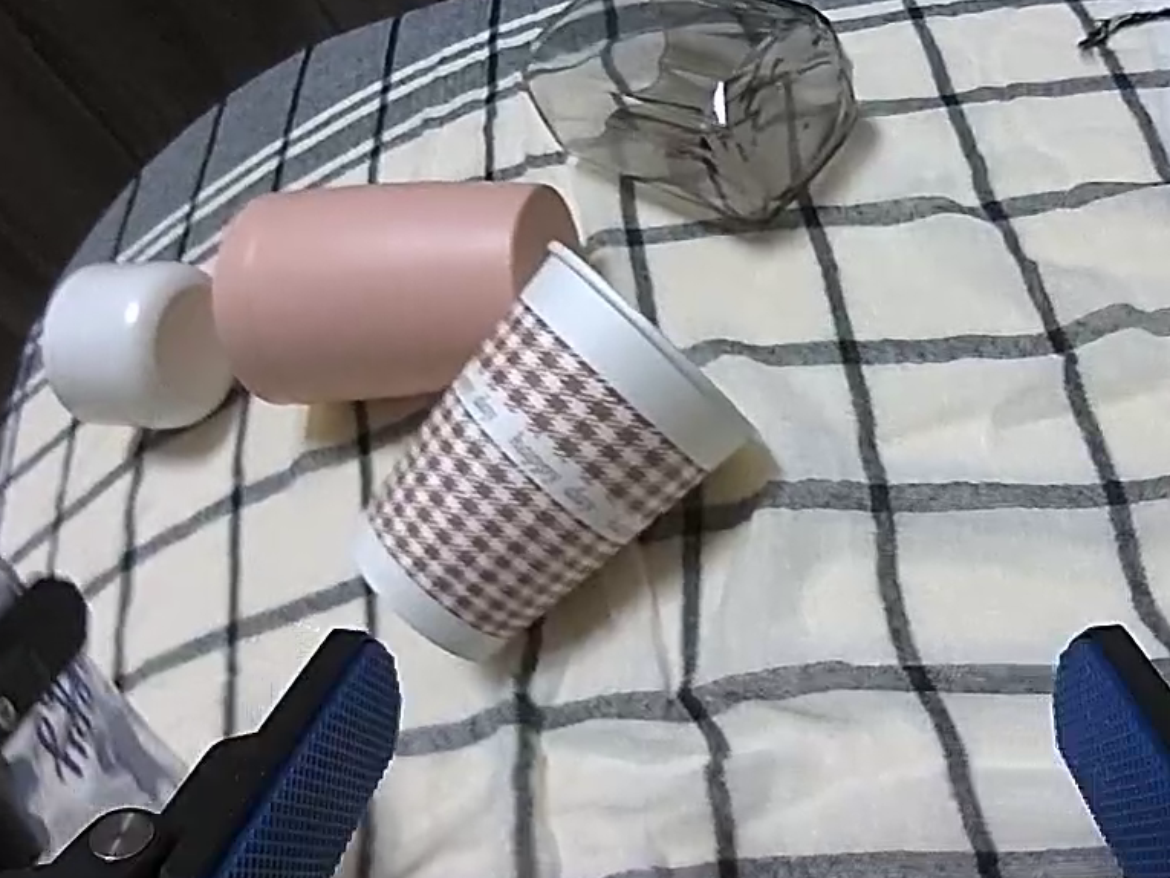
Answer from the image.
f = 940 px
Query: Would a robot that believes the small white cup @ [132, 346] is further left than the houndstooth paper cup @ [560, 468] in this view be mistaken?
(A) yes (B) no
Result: B
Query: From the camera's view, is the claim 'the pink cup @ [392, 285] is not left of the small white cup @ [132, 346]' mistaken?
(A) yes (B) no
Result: B
